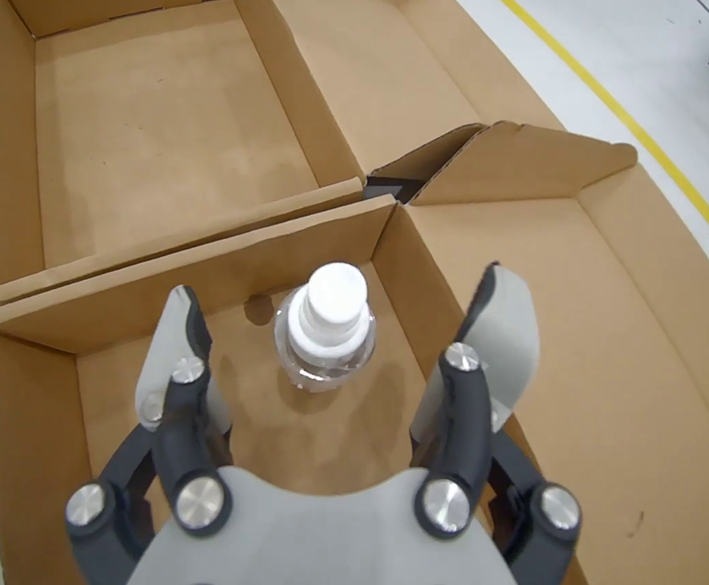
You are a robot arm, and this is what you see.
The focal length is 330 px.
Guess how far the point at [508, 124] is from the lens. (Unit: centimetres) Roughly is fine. around 17 cm
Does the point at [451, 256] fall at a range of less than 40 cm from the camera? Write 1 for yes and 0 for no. 1
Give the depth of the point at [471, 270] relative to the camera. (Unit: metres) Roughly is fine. around 0.18 m
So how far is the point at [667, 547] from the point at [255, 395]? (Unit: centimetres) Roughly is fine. around 24 cm
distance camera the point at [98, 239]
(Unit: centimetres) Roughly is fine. around 22 cm
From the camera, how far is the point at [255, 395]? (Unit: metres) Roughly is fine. around 0.20 m
